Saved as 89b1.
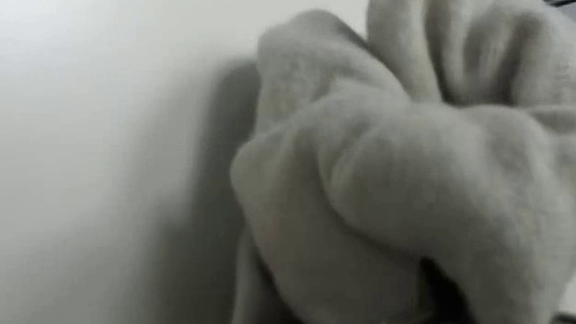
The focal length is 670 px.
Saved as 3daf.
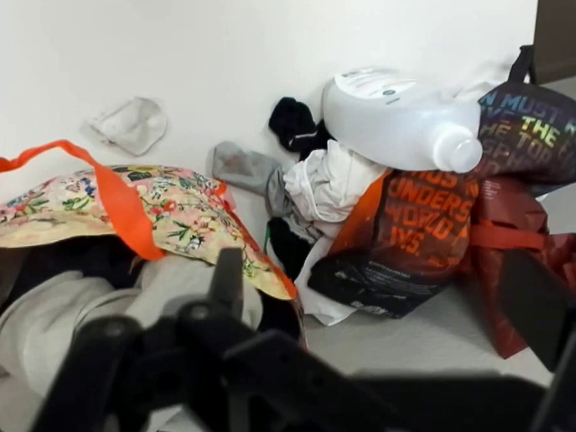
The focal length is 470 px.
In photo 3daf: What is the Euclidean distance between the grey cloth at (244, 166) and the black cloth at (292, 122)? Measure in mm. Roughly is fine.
105 mm
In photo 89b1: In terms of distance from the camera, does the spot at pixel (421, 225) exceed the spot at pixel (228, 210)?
no
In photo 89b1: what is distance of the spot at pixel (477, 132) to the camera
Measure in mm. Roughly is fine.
136 mm
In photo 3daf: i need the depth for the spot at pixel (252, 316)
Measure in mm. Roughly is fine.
458 mm
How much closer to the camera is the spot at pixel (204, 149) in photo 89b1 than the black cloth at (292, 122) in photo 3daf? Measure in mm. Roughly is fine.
528 mm
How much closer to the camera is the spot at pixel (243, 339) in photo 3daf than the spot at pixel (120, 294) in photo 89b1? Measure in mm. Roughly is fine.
97 mm
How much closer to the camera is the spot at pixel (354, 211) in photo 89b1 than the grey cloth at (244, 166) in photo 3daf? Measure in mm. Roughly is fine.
627 mm
